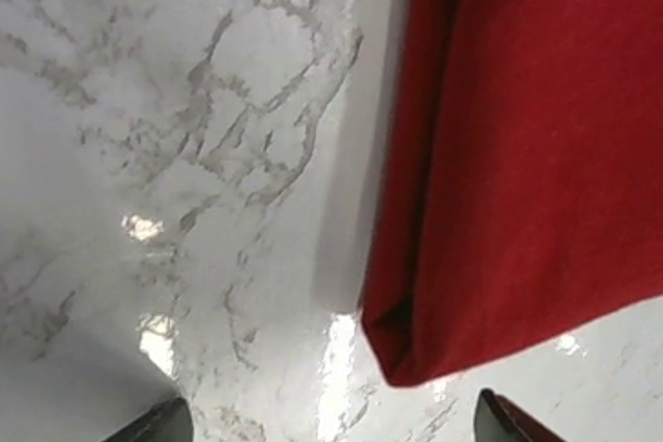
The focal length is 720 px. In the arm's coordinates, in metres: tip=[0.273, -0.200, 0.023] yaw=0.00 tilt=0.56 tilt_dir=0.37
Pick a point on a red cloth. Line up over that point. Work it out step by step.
Red cloth: pixel (656, 81)
Spot straight below the gripper: (290, 365)
Error right in the image: about 0.079 m
Error up in the image: about 0.054 m
Image right, in the arm's axes = (cos(yaw), sin(yaw)) = (cos(0.00), sin(0.00)) = (1.000, 0.000)
Image up, in the arm's axes = (-sin(yaw), cos(yaw)) = (0.000, 1.000)
Move = error right * image right + error up * image up = 0.079 * (1.000, 0.000) + 0.054 * (0.000, 1.000) = (0.079, 0.054) m
Target = tip + move = (0.273, -0.200) + (0.079, 0.054) = (0.352, -0.146) m
Distance to move = sqrt(0.079^2 + 0.054^2) = 0.096 m
Lined up to begin with (within 0.02 m)? 0.096 >= 0.02, so no
